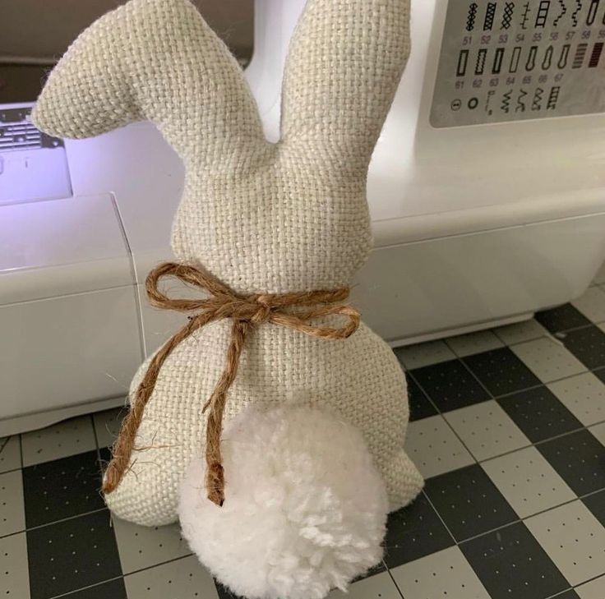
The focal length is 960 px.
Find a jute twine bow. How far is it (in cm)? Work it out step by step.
Location: (240, 331)
Edges: (102, 489), (346, 289)
Size in the image = sqrt((346 - 102)^2 + (489 - 289)^2) = 315 px
Actual size ≈ 9.0 cm
Depth = focal length * actual size / size in the image = 960 * 9.0 / 315 = 27.4 cm
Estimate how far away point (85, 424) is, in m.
0.370
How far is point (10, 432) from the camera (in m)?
0.356
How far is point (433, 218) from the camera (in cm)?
34.0
